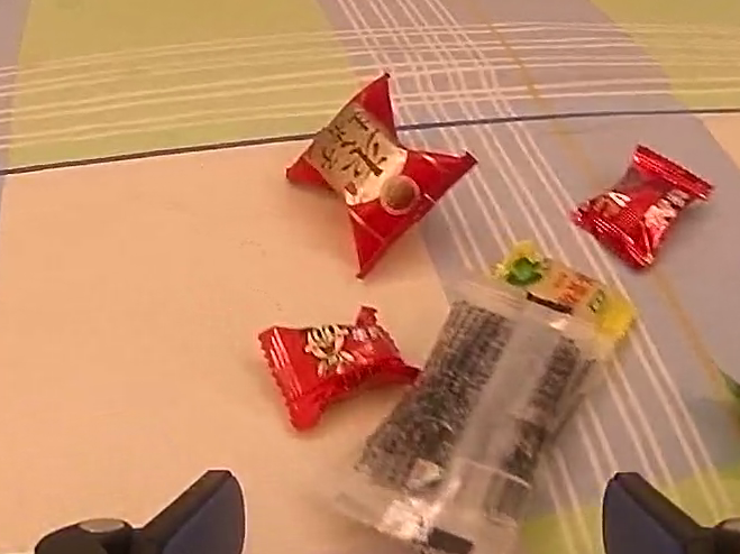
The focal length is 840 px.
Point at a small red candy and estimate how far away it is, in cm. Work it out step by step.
Location: (320, 366)
Edges: (277, 384), (387, 332)
Size in the image = √((387 − 277)² + (384 − 332)²) = 122 px
Physical size ≈ 3.4 cm
Distance from the camera = focal length × physical size ÷ size in the image = 840 × 3.4 ÷ 122 = 23.4 cm
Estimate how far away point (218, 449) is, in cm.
21.7
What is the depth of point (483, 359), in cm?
22.1
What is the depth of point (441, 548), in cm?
18.5
